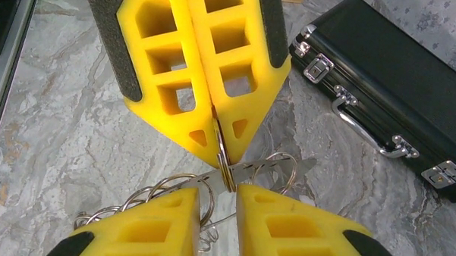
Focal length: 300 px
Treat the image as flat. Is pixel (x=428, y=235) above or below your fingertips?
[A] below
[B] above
A
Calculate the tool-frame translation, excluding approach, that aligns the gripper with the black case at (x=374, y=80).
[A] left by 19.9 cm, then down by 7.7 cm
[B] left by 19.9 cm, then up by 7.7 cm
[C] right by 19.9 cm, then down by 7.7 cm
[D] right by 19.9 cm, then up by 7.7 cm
C
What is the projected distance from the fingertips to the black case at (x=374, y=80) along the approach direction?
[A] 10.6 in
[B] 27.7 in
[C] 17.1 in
A
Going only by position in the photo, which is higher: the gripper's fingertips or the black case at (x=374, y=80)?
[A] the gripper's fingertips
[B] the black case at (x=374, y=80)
B
